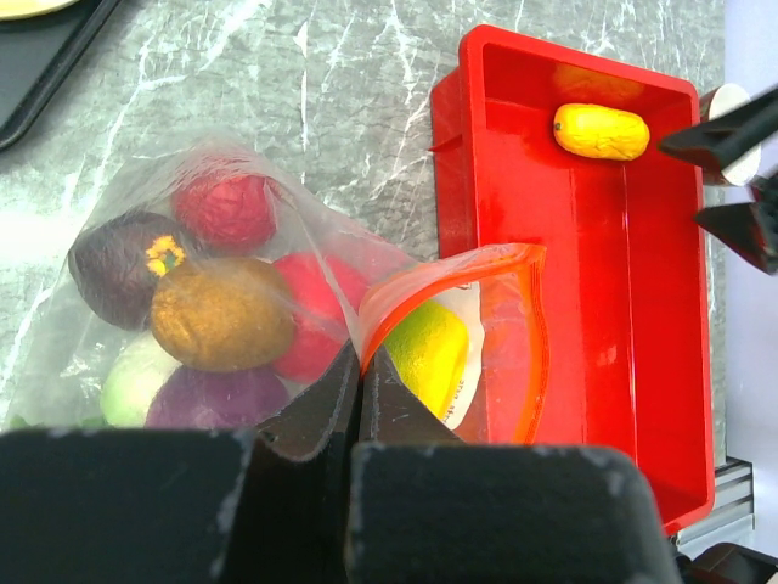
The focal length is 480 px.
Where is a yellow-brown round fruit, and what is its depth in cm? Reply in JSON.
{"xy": [220, 310], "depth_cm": 23.2}
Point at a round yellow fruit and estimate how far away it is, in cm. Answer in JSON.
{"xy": [590, 130], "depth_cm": 44.8}
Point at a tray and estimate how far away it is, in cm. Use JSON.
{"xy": [625, 297], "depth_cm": 52.9}
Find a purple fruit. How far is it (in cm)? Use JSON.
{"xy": [207, 400], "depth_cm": 22.3}
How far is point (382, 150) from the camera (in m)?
0.390
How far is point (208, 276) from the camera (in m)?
0.245
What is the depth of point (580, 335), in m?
0.494
